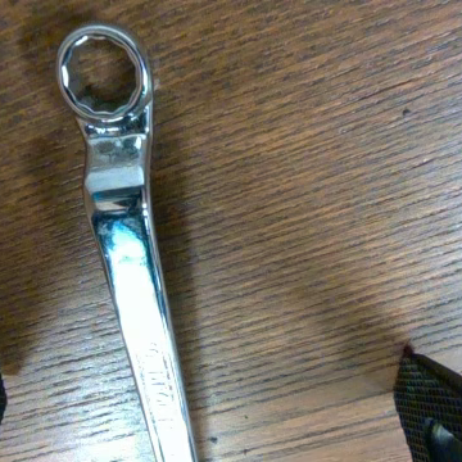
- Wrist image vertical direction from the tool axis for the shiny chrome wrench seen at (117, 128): up
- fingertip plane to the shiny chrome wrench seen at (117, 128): 0.5 centimeters
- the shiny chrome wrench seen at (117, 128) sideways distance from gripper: left by 1.4 centimeters
